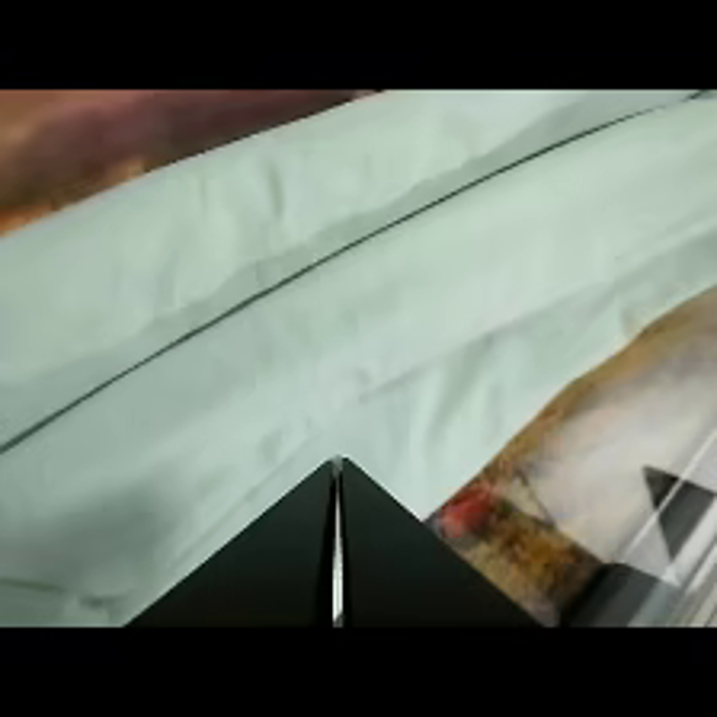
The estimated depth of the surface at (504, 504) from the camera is 402 millimetres.
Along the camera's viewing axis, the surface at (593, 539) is 488 millimetres out.
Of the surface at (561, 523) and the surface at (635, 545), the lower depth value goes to the surface at (561, 523).
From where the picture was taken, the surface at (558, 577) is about 466 millimetres away.
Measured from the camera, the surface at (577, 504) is 461 millimetres away.
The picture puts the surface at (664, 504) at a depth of 554 millimetres.
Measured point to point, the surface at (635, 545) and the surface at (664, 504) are 42 millimetres apart.
